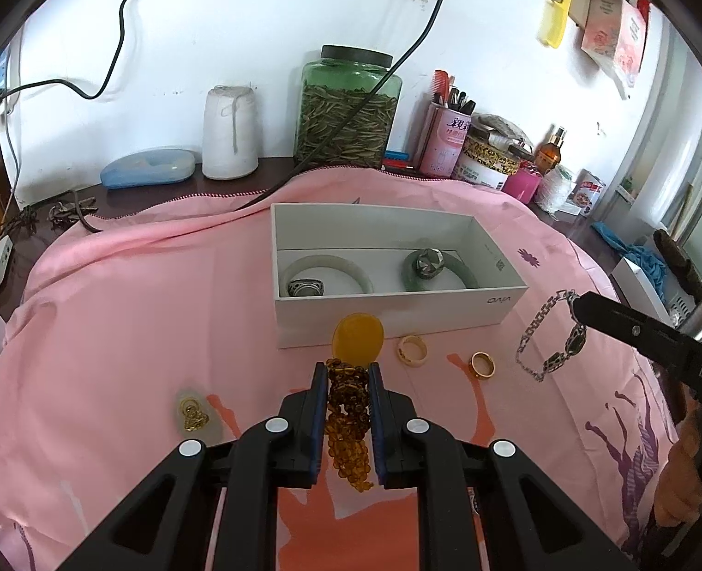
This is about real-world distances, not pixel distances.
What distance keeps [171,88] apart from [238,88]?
109 mm

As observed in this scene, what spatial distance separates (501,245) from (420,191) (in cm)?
12.3

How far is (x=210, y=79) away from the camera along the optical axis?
261mm

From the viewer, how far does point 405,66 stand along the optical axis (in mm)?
315

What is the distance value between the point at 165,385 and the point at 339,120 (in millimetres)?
310

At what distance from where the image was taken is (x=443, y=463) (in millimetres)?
60

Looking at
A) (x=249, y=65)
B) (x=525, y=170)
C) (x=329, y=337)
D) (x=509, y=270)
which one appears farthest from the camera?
(x=525, y=170)

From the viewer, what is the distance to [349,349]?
0.422 ft

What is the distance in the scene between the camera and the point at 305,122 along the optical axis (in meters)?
0.303

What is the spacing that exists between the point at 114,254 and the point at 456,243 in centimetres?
32.7

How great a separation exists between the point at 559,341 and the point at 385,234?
0.659ft

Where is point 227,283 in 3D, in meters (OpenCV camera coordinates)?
(-0.092, -0.002, 0.197)

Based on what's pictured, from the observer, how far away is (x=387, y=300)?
159mm

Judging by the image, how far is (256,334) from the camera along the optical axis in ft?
0.572

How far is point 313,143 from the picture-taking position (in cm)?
31.6

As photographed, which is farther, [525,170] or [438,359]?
[525,170]

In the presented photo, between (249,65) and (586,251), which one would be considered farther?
(586,251)

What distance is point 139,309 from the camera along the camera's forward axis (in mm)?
165

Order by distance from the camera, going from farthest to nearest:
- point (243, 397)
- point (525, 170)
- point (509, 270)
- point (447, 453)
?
point (525, 170) > point (509, 270) > point (243, 397) > point (447, 453)

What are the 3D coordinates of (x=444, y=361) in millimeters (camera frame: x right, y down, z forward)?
(66, 53, 186)

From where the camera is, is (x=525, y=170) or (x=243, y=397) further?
(x=525, y=170)

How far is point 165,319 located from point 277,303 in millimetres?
95

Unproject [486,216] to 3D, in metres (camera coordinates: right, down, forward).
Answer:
(0.188, -0.098, 0.356)
